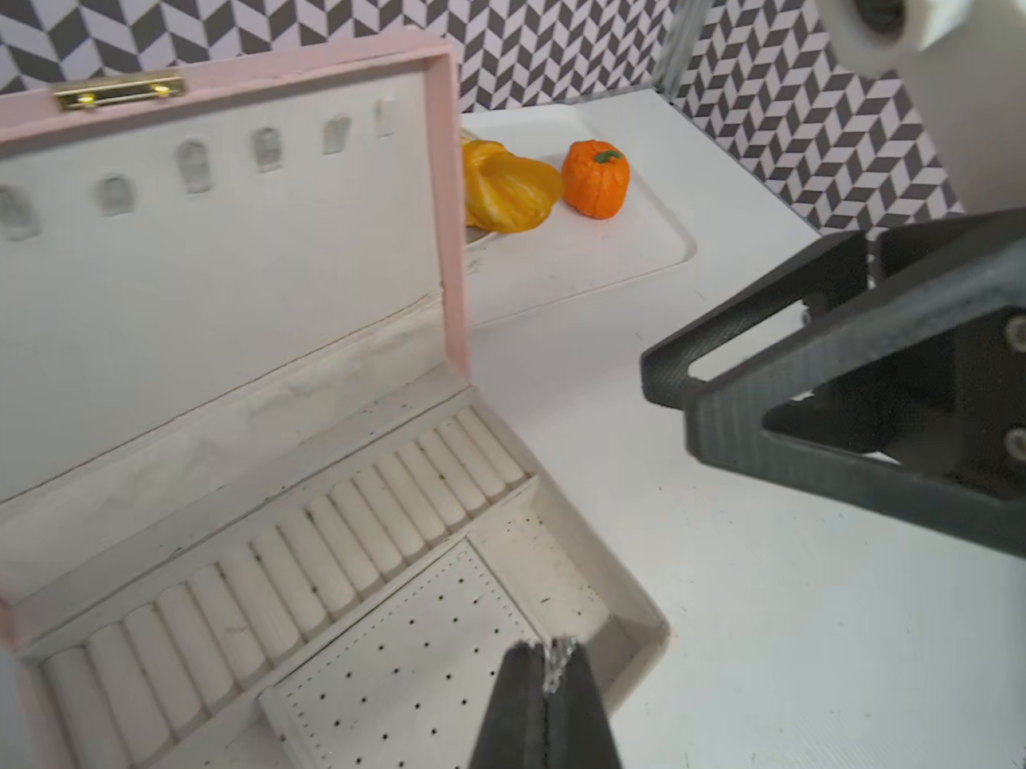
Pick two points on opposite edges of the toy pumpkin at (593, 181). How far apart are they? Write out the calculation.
Actual size ≈ 7.4 cm
Edge pixels: (585, 214), (605, 141)
Size in pixels = √((605 − 585)² + (214 − 141)²) = 76 px
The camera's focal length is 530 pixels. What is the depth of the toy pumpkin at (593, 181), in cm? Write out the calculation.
Depth = focal length × actual size / size in pixels = 530 × 7.4 / 76 = 51.6 cm
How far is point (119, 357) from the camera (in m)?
0.214
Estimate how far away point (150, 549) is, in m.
0.263
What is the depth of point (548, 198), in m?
0.487
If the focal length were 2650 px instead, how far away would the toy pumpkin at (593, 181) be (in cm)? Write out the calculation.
Depth = focal length × actual size / size in pixels = 2650 × 7.4 / 76 = 258.0 cm
